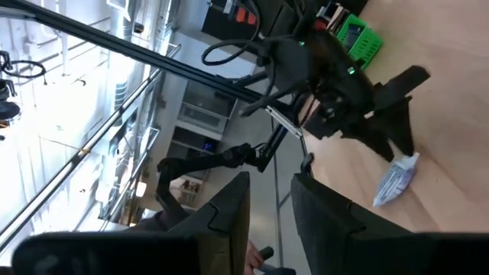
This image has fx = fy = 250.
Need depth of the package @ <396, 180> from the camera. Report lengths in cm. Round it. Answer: It's roughly 34 centimetres from the lens.
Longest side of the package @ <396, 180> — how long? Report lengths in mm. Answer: 81 millimetres or so.
